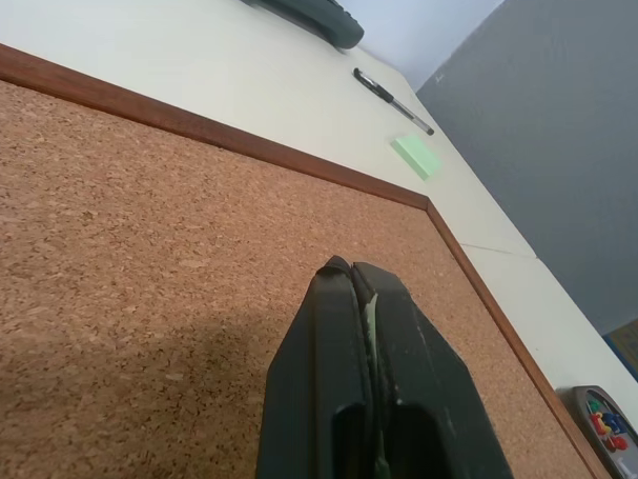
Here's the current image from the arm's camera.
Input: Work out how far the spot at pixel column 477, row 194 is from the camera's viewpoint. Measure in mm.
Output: Looking through the camera, the spot at pixel column 477, row 194 is about 544 mm away.
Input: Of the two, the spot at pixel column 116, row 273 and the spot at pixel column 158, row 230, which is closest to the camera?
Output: Looking at the spot at pixel column 116, row 273 and the spot at pixel column 158, row 230, the camera sits closer to the spot at pixel column 116, row 273.
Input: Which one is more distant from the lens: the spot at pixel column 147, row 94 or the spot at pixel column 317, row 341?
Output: Comparing how far the spot at pixel column 147, row 94 and the spot at pixel column 317, row 341 are from the camera, the farther is the spot at pixel column 147, row 94.
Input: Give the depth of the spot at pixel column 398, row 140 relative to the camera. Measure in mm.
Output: The distance between the camera and the spot at pixel column 398, row 140 comes out to 435 mm.
